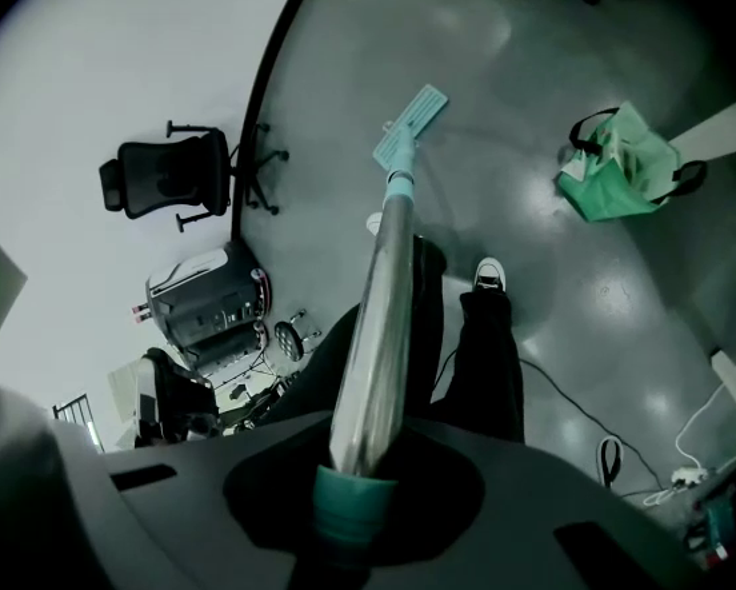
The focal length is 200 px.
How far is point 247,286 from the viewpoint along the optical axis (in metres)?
1.646

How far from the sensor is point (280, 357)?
2.271 metres

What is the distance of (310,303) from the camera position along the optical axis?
143.5 centimetres

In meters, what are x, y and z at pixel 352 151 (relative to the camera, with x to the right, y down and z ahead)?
(-0.067, -0.664, 0.830)

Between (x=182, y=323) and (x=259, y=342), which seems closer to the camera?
(x=182, y=323)

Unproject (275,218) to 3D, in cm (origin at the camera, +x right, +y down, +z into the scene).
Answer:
(-69.2, -58.5, 139.5)

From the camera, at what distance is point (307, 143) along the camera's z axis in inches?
38.44

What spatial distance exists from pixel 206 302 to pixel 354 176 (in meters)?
1.519

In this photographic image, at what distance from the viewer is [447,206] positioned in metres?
0.667

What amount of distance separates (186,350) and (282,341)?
3.979 feet

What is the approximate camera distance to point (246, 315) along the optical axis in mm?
1810

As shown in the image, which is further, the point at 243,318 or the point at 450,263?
the point at 243,318

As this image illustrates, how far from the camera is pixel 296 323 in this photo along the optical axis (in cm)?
166.4

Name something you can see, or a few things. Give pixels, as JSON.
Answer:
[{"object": "metal handle", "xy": [382, 314]}]

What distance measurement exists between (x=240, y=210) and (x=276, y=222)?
76.4cm

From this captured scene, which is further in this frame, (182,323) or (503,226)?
(182,323)

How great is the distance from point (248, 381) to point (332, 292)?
6.756 feet

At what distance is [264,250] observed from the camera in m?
1.660
